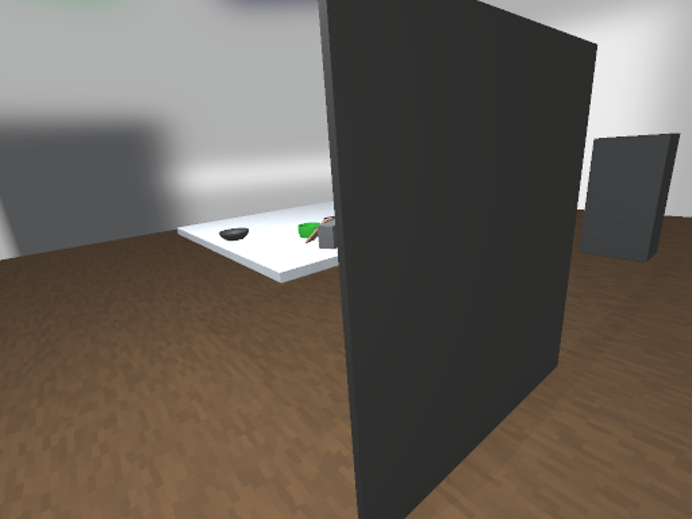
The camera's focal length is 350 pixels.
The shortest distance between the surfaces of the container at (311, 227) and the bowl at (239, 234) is 0.177 metres.
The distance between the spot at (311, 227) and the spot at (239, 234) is 0.247 metres.
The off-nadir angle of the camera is 73 degrees.
